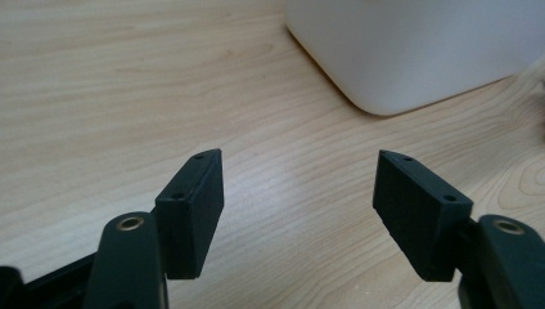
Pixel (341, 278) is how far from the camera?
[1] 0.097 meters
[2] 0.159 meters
2
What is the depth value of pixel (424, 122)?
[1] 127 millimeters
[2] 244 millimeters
2
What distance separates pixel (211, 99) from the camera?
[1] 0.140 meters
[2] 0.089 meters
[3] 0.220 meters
3
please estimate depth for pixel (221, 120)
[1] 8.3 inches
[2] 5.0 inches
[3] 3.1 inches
1
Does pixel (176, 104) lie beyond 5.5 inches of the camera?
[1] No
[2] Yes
2
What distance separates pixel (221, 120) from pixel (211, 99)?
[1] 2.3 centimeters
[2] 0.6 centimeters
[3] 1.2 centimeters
1
